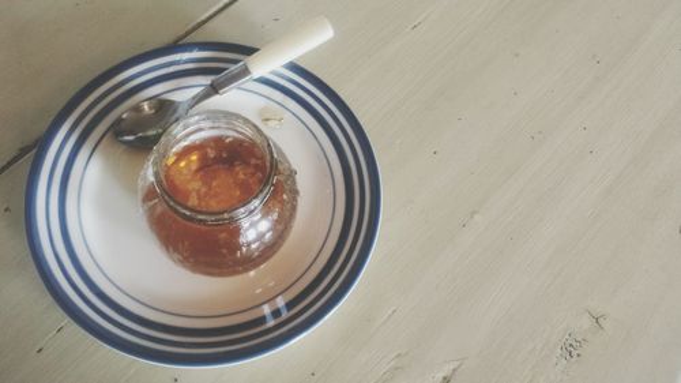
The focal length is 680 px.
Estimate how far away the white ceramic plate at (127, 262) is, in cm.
49.8
